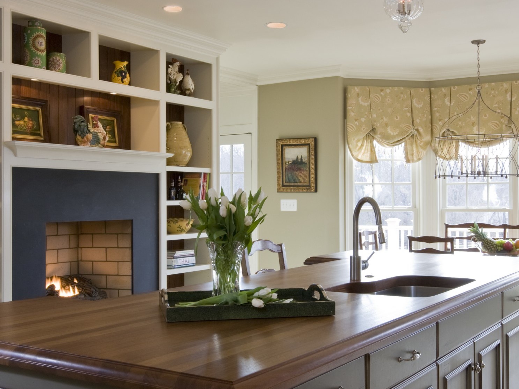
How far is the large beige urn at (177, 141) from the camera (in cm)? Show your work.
Endpoints: (178, 121), (179, 166)
Real size ≈ 36.8 cm
Size in the image = √((179 - 178)² + (166 - 121)²) = 45 px
Focal length ≈ 650 px
Distance from the camera = focal length × real size / size in the image = 650 × 36.8 / 45 = 531.6 cm
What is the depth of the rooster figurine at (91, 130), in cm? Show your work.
Endpoints: (74, 131), (105, 131)
Real size ≈ 22.2 cm
Size in the image = 105 - 74 = 31 px
Distance from the camera = focal length × real size / size in the image = 650 × 22.2 / 31 = 465.5 cm
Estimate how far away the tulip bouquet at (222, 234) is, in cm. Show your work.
Endpoints: (221, 189), (221, 294)
Real size ≈ 31.5 cm
Size in the image = 294 - 189 = 105 px
Distance from the camera = focal length × real size / size in the image = 650 × 31.5 / 105 = 195.0 cm
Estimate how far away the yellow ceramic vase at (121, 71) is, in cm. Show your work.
Endpoints: (120, 61), (120, 83)
Real size ≈ 17.0 cm
Size in the image = 83 - 61 = 22 px
Distance from the camera = focal length × real size / size in the image = 650 × 17.0 / 22 = 502.3 cm
